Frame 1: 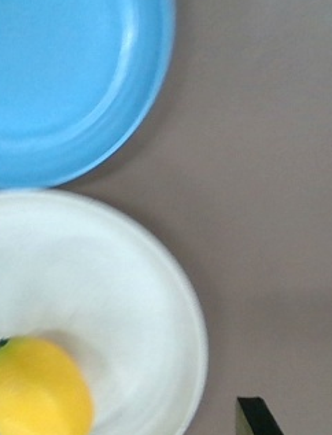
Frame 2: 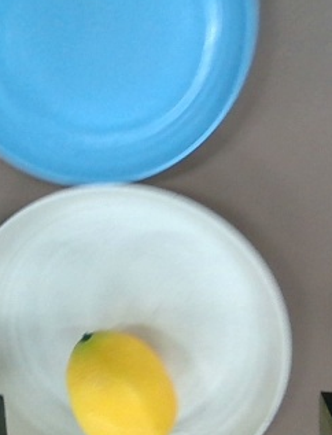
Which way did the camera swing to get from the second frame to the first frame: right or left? right
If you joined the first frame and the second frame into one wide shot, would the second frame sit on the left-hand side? yes
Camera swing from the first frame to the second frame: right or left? left
